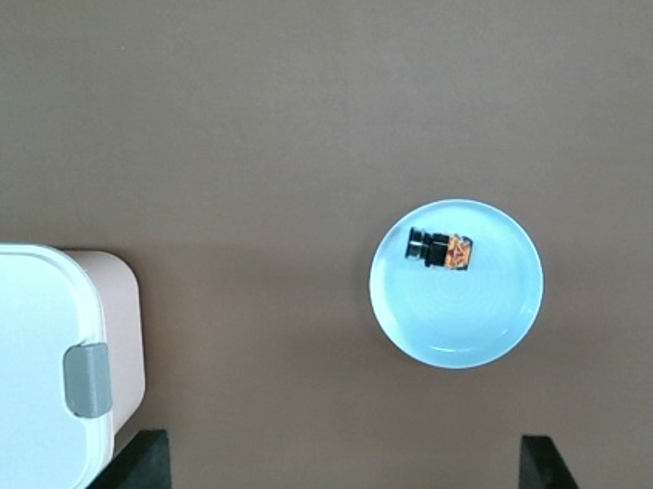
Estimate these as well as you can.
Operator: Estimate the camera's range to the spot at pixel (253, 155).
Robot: 659 mm.
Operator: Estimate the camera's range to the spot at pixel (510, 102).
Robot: 611 mm.
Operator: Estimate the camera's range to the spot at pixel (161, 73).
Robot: 661 mm.
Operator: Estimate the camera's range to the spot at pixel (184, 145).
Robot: 669 mm.
